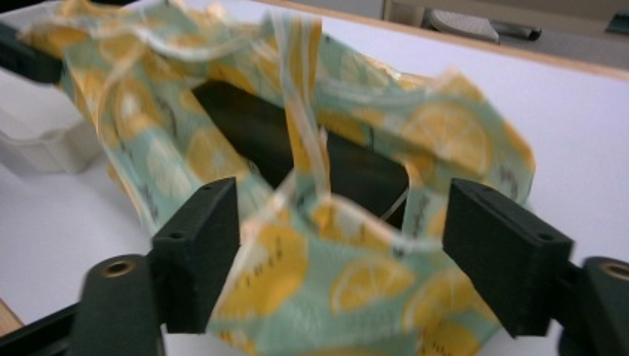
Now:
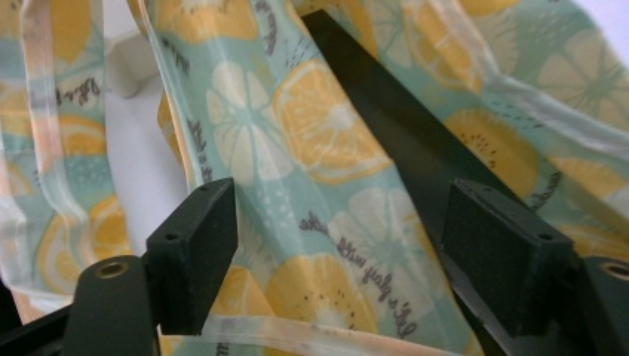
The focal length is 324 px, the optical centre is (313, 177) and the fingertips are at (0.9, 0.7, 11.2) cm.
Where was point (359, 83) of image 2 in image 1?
[251, 108]
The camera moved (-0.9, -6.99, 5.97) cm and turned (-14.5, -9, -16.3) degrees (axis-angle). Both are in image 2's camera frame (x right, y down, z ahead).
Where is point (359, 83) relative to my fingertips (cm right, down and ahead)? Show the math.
Match in image 1: (251, 108)
Lens distortion: small
With the camera's turn undone = (251, 108) rotated by (14.5, 9, 16.3) degrees = (335, 9)
Parallax in y = 9 - 83 = -74 px
Pixels from centre = 9 - 177 = -168 px
Depth = (focal length · move down - pixels from centre · move ahead) / parallax = (324 · (-6.99) - (-168) · 5.97) / (-74) = (-2264.76 - (-1002.96)) / (-74) = -1261.8 / (-74) = 17.1 cm
Right of the camera = (x - centre x) · depth / focal length = (359 - 313) · 17.1 / 324 = 2.4 cm
Down from the camera = (y - centre y) · depth / focal length = (83 - 177) · 17.1 / 324 = -5.0 cm
From the fingertips = (right, down, depth) - fingertips = (2.4, -5.0, 17.1) - (0.9, 0.7, 11.2) = (1.5, -5.7, 5.9) cm
Would the fingertips close on that exact spot? no
